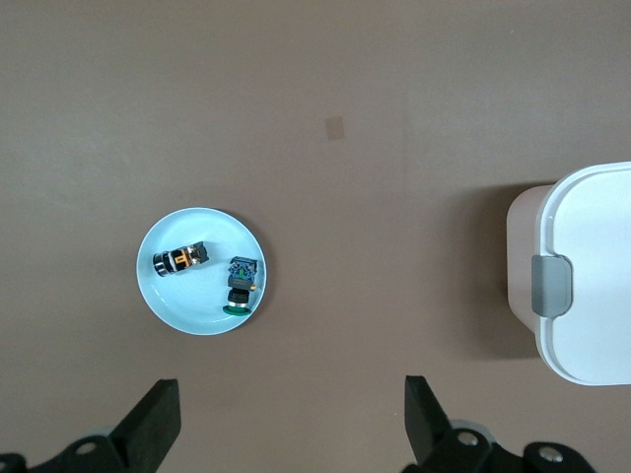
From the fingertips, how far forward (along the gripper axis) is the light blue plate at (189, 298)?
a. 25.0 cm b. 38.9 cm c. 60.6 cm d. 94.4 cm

b

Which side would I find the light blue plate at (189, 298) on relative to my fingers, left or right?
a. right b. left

b

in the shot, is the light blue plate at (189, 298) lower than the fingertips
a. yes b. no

b

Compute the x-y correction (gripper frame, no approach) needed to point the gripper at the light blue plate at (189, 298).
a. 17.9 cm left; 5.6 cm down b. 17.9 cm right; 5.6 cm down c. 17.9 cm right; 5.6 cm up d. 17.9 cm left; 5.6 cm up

a

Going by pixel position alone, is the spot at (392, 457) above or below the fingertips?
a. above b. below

b

